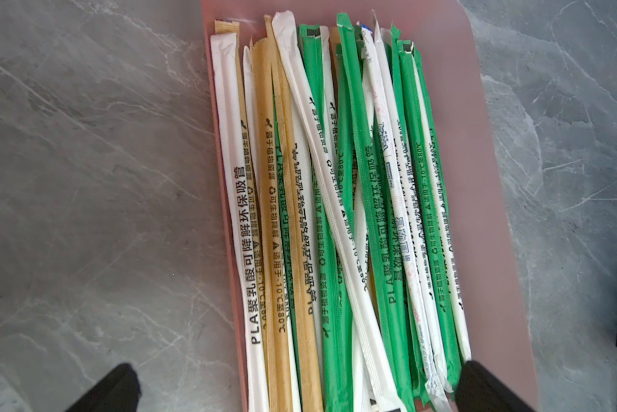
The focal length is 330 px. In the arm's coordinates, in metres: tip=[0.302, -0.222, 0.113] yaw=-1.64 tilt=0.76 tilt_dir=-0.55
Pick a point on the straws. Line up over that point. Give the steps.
Straws: at (348, 235)
Going straight down, the gripper lands at: (232, 325)
Offset right in the image ≈ 0.062 m
Offset up in the image ≈ 0.045 m
Image right, in the arm's axes = (cos(yaw), sin(yaw)) = (cos(-1.64), sin(-1.64)) = (-0.069, -0.998)
Image up, in the arm's axes = (-sin(yaw), cos(yaw)) = (0.998, -0.069)
Move = offset right × image right + offset up × image up = 0.062 × (-0.069, -0.998) + 0.045 × (0.998, -0.069) = (0.041, -0.065) m
New position = tip + move = (0.302, -0.222) + (0.041, -0.065) = (0.343, -0.287) m
Distance to move = √(0.041² + (-0.065)²) = 0.077 m
Lined up already (within 0.02 m)? 0.077 ≥ 0.02, so no
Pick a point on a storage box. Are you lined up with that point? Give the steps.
Storage box: at (496, 261)
Going straight down, the gripper lands at: (232, 325)
Offset right in the image ≈ 0.178 m
Offset up in the image ≈ 0.030 m
Image right, in the arm's axes = (cos(yaw), sin(yaw)) = (cos(-1.64), sin(-1.64)) = (-0.069, -0.998)
Image up, in the arm's axes = (-sin(yaw), cos(yaw)) = (0.998, -0.069)
Move = offset right × image right + offset up × image up = 0.178 × (-0.069, -0.998) + 0.030 × (0.998, -0.069) = (0.018, -0.180) m
New position = tip + move = (0.302, -0.222) + (0.018, -0.180) = (0.320, -0.402) m
Distance to move = √(0.018² + (-0.180)²) = 0.181 m
Lined up (within 0.02 m)? 0.181 ≥ 0.02, so no
